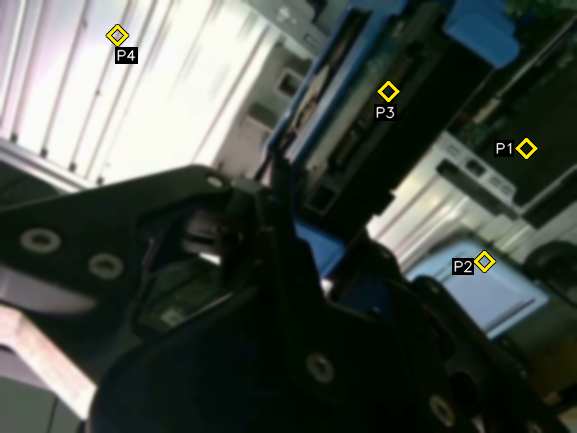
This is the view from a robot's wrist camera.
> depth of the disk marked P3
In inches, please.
4.3 inches
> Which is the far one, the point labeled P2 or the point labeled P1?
the point labeled P2
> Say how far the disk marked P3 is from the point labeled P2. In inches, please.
20.7 inches
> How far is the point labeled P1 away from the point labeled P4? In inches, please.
18.9 inches
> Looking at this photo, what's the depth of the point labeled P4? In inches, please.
16.3 inches
